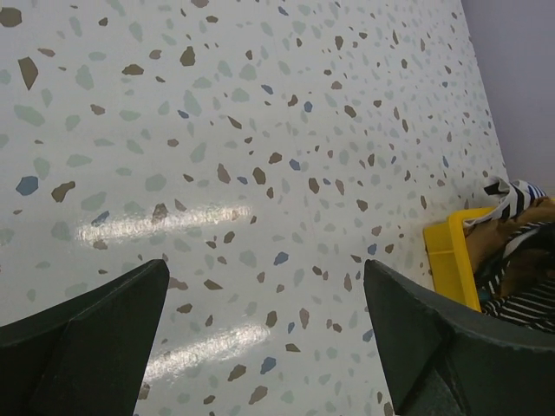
- Locate a yellow bin and estimate the distance from the camera (centimeters). (Use "absent" if it's out of view.)
- (447,255), 45.1 cm
- the point at (85,359) further from lens than the point at (127,14)
Yes or no?
- No.
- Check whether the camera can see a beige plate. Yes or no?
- No.
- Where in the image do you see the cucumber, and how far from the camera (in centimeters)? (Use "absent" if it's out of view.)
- absent
- Camera-wise, the point at (82,51) or the point at (383,210), which is closer? Tell me briefly.
- Looks like the point at (82,51).
